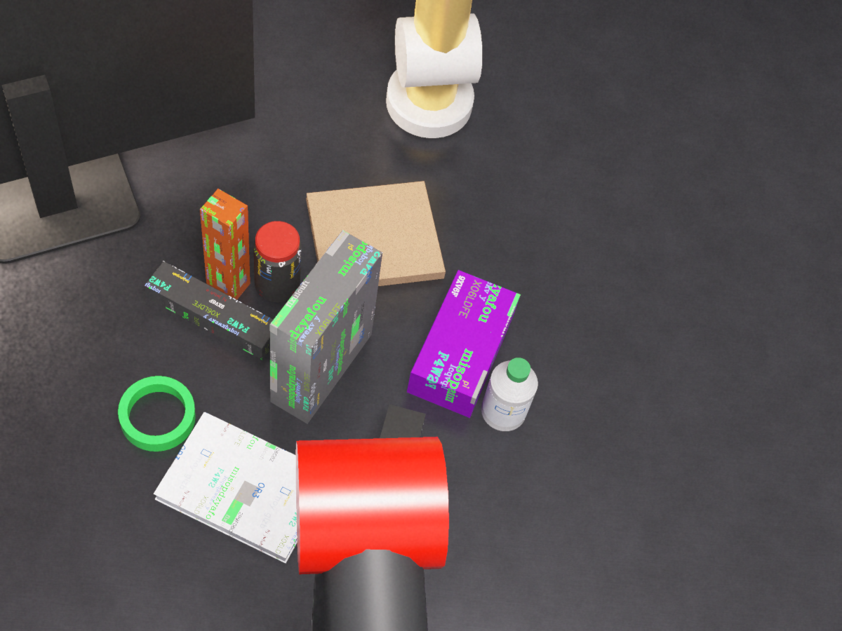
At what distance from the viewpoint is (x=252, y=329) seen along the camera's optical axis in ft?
5.849

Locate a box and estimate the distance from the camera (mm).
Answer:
[210,309], 1791 mm

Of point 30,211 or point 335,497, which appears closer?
point 335,497

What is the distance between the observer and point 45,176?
70.40 inches

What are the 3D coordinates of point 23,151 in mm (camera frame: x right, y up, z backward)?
(-529, 218, -1727)

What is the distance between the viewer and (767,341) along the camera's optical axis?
189.5 cm

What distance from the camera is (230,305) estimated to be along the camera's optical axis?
1.798 metres

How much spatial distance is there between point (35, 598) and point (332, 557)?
2.382 ft

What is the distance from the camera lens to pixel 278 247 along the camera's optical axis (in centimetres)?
174.7

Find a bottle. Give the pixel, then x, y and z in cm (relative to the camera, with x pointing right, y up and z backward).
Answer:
(509, 395), at (11.6, -10.4, -170.0)

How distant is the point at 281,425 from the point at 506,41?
0.779 meters

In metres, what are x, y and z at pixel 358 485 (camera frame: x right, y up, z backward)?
(-0.050, -0.134, -1.025)

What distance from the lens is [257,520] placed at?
1665 millimetres

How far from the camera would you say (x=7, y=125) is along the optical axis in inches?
67.37

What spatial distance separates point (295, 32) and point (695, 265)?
736mm

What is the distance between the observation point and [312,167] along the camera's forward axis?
1.967 metres

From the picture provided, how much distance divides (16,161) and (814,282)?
1173 millimetres

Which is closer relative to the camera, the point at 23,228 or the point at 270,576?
the point at 270,576

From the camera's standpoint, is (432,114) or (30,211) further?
(432,114)
